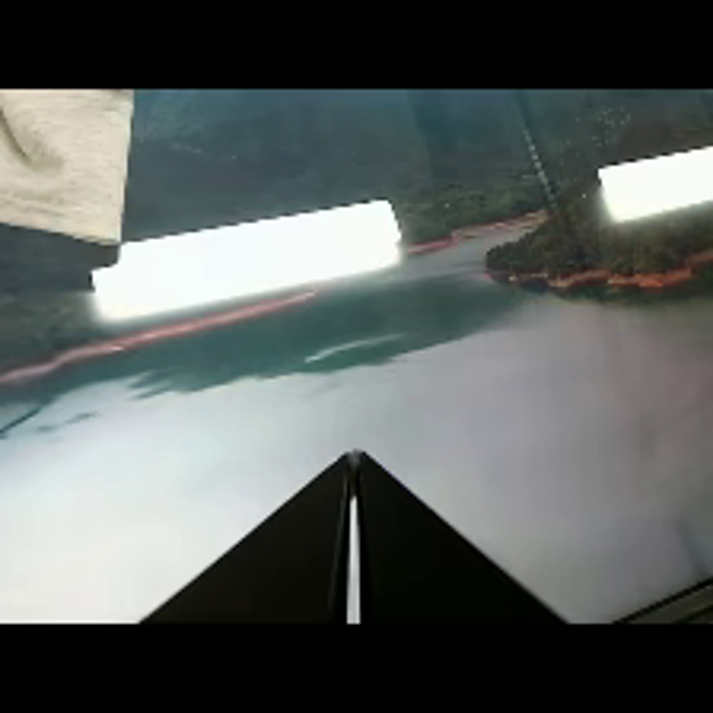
From the camera, how far is the point at x=708, y=488 (mm)?
=> 532 millimeters.
What distance is the point at x=272, y=189 from the camera at (mm)?
=> 492 millimeters.
Could you estimate how far the point at x=294, y=456 is from the camera (mm)?
=> 453 millimeters.
what depth is the point at x=389, y=338 at
(in mm)
=> 491 millimeters.
If I drew a straight line from the point at x=173, y=227 to the point at x=272, y=189, how long would it be (mm)?
=> 70 millimeters.
Can you measure the point at x=708, y=488 to the point at x=294, y=456 (mm)?
=> 296 millimeters.
Find the depth of the point at x=205, y=402. (in mm)
=> 446 millimeters.
